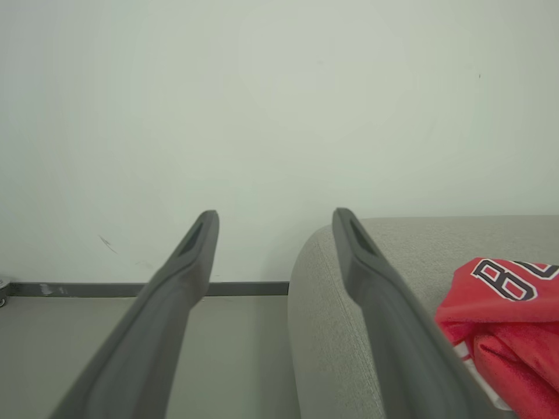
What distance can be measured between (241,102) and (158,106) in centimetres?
18.3

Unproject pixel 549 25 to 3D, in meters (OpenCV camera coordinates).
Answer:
(0.536, -0.366, 0.605)

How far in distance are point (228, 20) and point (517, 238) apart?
2.092 feet

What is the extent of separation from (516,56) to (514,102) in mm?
93

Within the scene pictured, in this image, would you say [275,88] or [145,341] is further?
[275,88]

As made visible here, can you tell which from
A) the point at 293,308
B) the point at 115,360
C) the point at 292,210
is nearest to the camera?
the point at 115,360

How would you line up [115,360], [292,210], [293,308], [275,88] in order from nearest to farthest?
[115,360] < [293,308] < [275,88] < [292,210]

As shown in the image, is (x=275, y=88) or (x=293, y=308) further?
(x=275, y=88)

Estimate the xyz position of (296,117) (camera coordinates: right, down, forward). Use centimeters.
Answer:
(3.7, -20.4, 66.2)

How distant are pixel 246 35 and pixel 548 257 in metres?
0.631

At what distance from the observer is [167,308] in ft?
0.233

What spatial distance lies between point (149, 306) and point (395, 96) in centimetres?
69.9

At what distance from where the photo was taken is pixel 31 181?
0.675 m

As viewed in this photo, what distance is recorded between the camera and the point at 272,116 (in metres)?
0.658

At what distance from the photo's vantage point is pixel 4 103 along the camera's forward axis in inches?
23.79

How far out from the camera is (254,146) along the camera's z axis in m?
0.684

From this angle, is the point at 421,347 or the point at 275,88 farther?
the point at 275,88

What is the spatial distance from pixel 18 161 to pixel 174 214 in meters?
0.386

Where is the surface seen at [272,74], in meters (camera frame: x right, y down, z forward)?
(-0.016, -0.281, 0.623)

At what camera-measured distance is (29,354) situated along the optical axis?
0.626 metres

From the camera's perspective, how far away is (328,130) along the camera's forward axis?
2.228 ft

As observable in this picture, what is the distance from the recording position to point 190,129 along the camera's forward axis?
2.159 feet

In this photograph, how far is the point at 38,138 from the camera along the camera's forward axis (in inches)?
25.16
